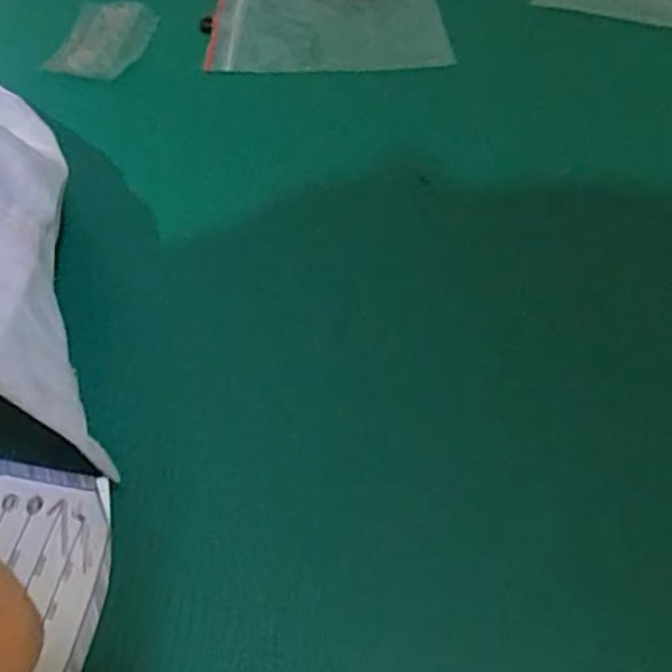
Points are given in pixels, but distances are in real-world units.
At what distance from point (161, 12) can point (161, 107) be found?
7.3cm

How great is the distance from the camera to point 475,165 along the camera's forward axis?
0.30 m

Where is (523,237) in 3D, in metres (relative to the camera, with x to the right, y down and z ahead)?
(0.077, -0.042, 0.305)

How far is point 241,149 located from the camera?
1.006 feet

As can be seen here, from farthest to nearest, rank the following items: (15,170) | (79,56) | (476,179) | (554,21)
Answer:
(554,21) → (79,56) → (476,179) → (15,170)

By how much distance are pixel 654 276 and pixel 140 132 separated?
22.4 centimetres

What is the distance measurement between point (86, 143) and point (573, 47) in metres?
0.23

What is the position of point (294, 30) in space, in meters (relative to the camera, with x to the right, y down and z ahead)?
(-0.020, -0.151, 0.344)

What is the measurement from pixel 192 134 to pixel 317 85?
0.07m

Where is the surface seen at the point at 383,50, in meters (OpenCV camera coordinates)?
(0.023, -0.138, 0.339)

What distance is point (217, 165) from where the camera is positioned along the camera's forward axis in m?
0.30

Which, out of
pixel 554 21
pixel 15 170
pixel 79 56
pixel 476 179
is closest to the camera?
pixel 15 170

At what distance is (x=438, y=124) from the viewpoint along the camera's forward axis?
314 millimetres

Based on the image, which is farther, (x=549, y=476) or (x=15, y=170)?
(x=549, y=476)

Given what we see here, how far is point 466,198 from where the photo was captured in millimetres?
294

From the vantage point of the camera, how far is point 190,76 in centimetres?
32.6

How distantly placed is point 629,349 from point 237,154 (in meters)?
0.19

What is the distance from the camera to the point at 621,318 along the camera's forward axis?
32.0 cm

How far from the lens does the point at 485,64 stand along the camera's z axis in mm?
340

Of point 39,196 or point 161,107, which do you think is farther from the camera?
point 161,107

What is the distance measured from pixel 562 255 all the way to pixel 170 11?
224 millimetres

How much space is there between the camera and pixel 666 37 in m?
0.35

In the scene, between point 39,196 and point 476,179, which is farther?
point 476,179
